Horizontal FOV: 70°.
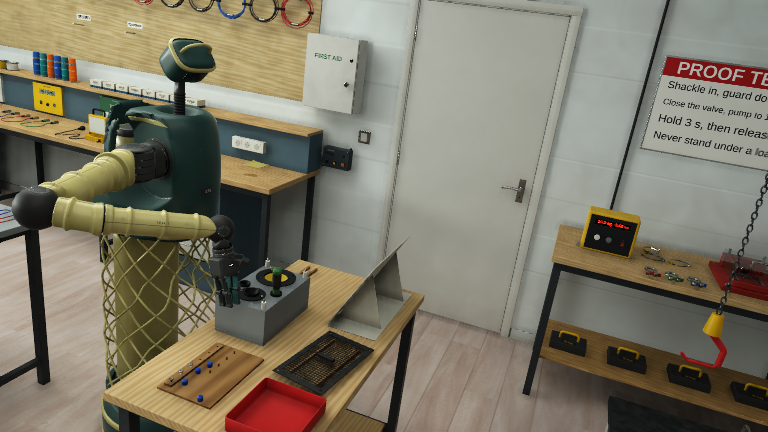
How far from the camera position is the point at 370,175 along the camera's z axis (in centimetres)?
378.2

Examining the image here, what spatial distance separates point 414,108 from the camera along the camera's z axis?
139.81 inches

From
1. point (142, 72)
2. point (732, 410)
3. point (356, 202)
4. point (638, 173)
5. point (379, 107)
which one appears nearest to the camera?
point (732, 410)

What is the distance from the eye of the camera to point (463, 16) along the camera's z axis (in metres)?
3.298

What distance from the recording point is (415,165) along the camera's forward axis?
143.70 inches

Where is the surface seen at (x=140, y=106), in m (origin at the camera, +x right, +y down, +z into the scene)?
(-0.995, -0.447, 2.261)

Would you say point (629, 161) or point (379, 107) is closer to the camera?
point (629, 161)

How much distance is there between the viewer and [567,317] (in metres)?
3.553

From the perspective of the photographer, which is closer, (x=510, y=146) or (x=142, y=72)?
(x=510, y=146)

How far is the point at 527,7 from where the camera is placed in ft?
10.329

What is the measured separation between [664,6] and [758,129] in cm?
81.4

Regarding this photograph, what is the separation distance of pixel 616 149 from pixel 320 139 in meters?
1.877

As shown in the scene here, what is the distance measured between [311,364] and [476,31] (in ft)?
7.674

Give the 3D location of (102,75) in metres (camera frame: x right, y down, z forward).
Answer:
(-2.225, -1.111, 4.375)

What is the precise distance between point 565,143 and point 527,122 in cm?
25.5

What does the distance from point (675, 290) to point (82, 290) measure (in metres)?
3.496

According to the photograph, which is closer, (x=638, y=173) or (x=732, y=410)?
(x=732, y=410)

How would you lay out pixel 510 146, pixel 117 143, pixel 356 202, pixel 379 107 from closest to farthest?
1. pixel 117 143
2. pixel 510 146
3. pixel 379 107
4. pixel 356 202

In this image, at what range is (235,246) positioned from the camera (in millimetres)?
3815

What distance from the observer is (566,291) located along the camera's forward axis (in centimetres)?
351.1

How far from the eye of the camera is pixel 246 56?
3865 millimetres

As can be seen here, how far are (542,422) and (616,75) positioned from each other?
193.9 cm

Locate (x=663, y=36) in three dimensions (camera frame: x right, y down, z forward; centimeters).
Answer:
(149.5, -96.0, 296.1)
